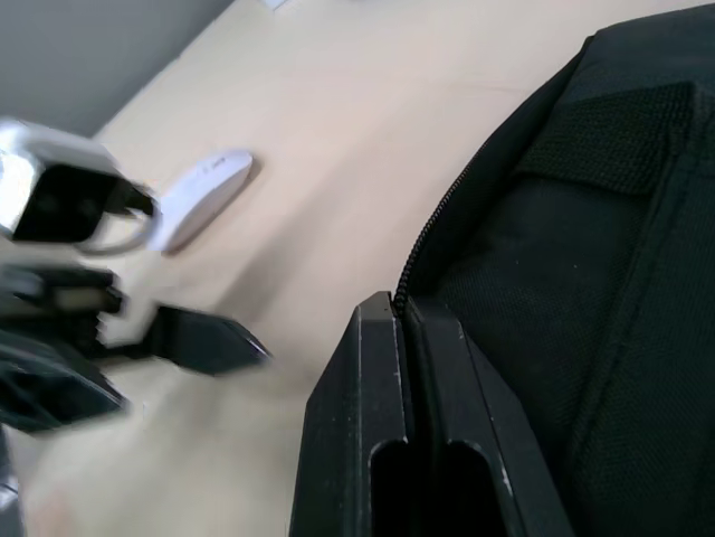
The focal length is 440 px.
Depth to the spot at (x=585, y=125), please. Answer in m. 0.126
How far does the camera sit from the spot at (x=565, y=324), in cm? 9.3
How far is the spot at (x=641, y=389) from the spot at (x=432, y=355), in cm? 4.0
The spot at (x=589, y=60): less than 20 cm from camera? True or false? true
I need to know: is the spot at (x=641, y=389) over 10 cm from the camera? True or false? false
